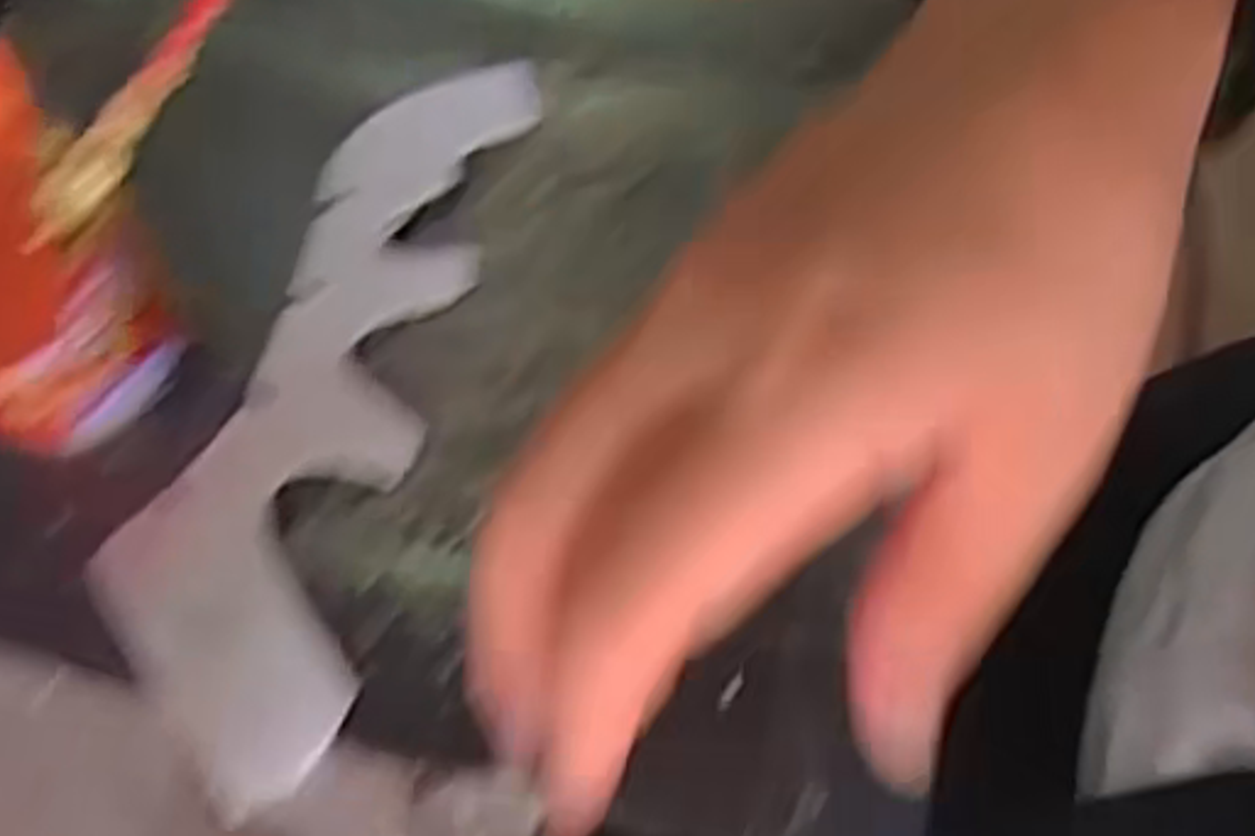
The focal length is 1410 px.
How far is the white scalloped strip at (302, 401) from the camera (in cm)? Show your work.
Opposite edges: (472, 71), (234, 823)
Actual size: about 22.7 cm
Size in the image = sqrt((472 - 234)^2 + (823 - 71)^2) = 789 px
Depth = focal length * actual size / size in the image = 1410 * 22.7 / 789 = 40.6 cm
